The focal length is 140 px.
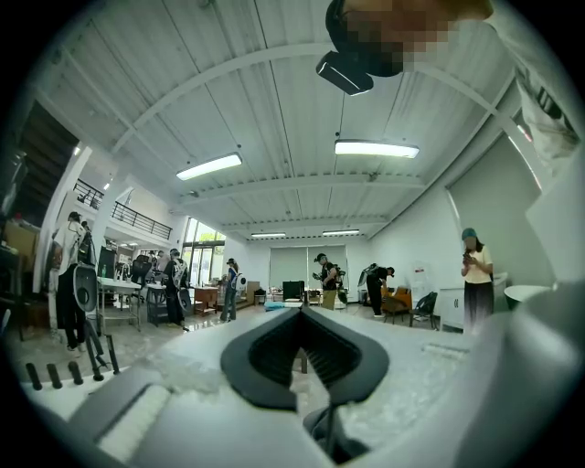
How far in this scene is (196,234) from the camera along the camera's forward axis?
14.938 ft

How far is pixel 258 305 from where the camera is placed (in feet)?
15.26

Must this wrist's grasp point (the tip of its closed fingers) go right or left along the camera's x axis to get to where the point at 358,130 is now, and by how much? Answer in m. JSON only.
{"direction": "right", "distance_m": 0.788}

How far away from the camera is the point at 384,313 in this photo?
9.420 ft

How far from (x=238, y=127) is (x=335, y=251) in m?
4.18

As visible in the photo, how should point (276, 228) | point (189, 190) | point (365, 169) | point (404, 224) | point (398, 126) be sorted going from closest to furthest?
point (398, 126) < point (365, 169) < point (189, 190) < point (404, 224) < point (276, 228)

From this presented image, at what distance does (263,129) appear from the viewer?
145.6cm

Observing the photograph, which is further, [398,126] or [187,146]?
[187,146]

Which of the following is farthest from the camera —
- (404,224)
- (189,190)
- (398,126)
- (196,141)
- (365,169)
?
(404,224)

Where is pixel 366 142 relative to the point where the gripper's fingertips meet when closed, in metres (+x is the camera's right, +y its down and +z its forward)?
(0.787, -1.147, 1.193)

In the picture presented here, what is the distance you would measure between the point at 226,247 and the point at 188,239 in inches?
61.73

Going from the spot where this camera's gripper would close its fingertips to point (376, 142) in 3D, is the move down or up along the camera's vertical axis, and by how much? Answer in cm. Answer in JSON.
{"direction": "up", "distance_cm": 116.0}

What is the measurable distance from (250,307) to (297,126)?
5.12 metres

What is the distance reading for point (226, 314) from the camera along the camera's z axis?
2754mm

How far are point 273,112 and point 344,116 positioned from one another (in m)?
0.82

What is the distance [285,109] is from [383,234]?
4201 millimetres

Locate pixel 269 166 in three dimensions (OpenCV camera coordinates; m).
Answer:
(-0.456, -1.161, 2.105)

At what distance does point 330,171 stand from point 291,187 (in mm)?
739

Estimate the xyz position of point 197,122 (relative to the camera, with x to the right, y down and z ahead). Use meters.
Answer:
(-1.242, -1.436, 1.208)

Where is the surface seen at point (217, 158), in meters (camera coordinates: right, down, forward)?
(-1.048, -1.034, 1.521)

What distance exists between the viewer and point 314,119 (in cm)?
134.0

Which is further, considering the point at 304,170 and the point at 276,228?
the point at 276,228

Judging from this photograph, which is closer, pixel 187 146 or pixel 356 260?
pixel 187 146

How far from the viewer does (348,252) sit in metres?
4.42

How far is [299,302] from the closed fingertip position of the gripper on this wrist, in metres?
2.02

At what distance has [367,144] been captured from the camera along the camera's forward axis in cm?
131.9

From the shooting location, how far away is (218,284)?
4.36 metres
